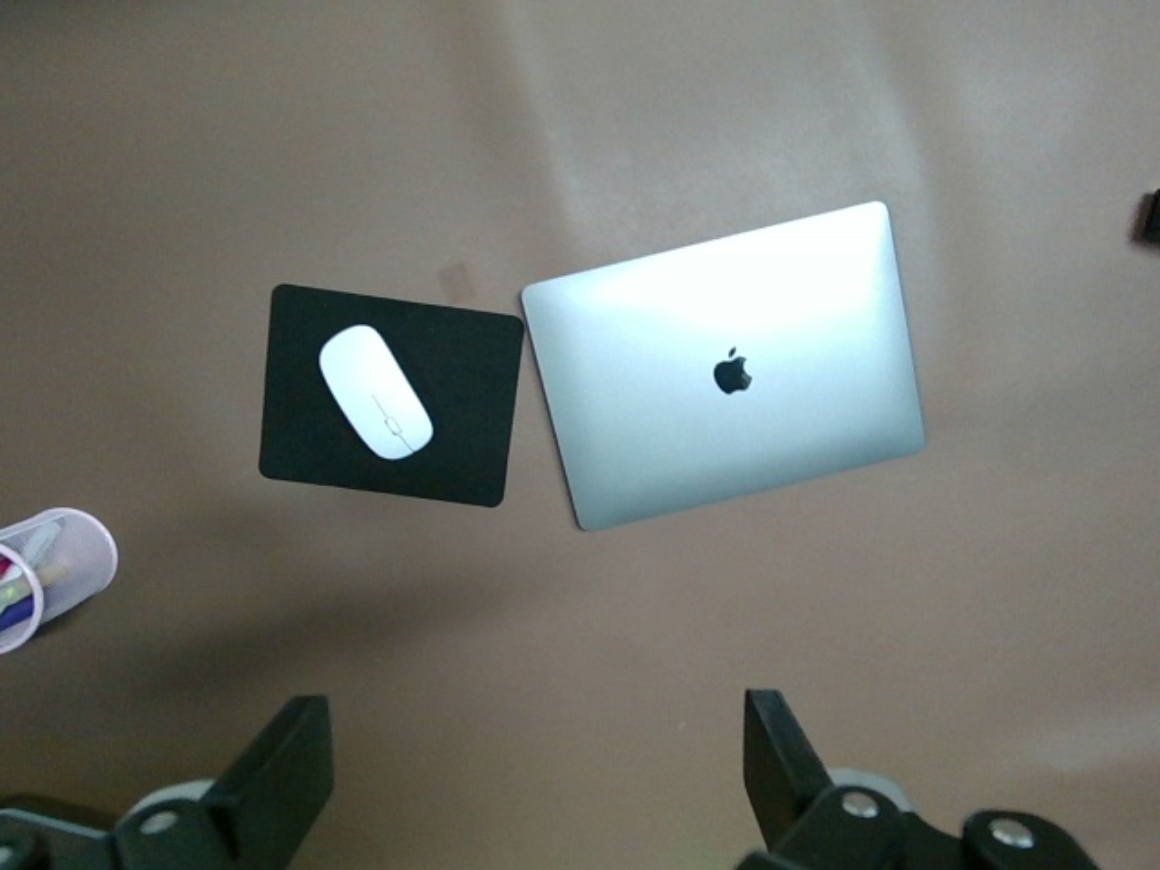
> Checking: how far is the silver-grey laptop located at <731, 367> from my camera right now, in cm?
57.9 centimetres, roughly.
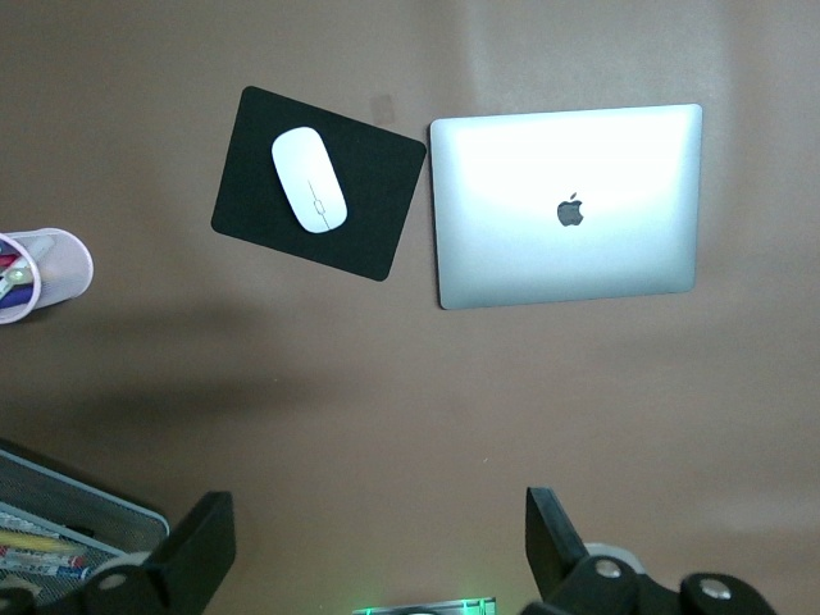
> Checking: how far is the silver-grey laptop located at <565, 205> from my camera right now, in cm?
56.0 centimetres, roughly.
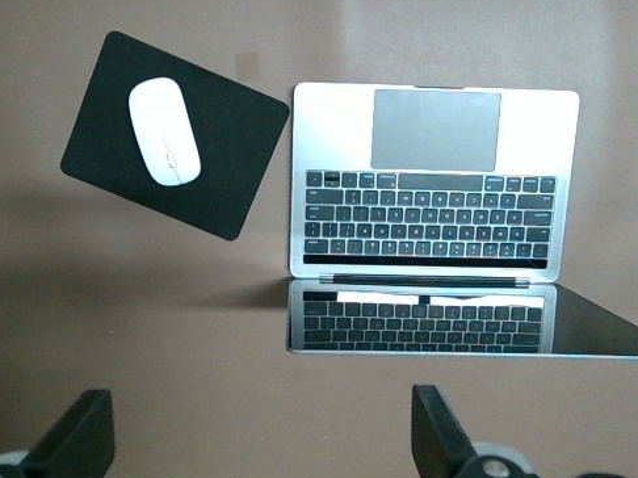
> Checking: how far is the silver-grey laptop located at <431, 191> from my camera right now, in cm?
55.0 centimetres, roughly.
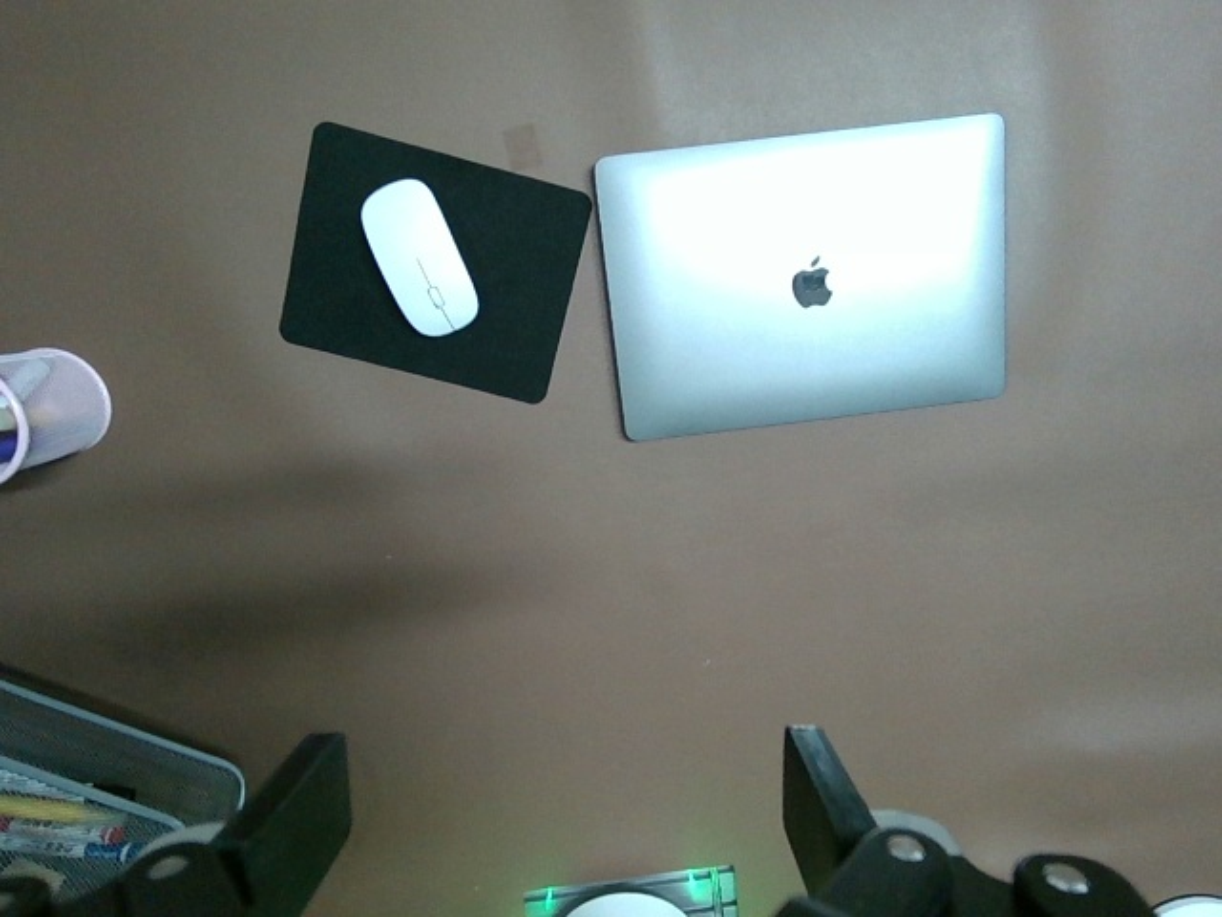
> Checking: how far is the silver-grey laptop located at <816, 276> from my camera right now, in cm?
55.7 centimetres, roughly.
